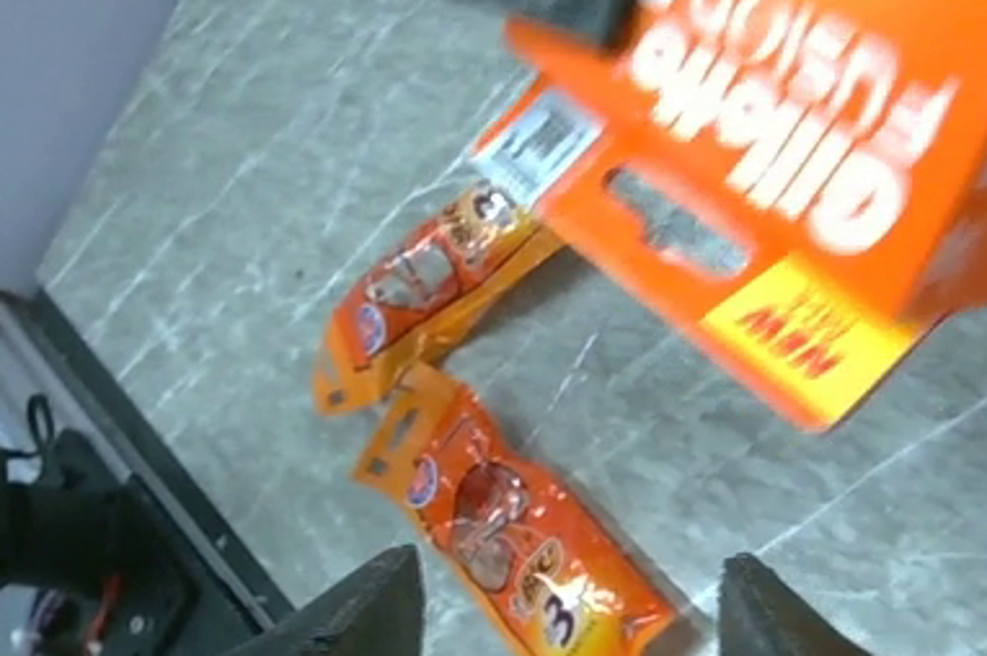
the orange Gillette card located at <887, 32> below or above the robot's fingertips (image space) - Above
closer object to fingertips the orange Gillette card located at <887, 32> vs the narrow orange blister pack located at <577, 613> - The orange Gillette card
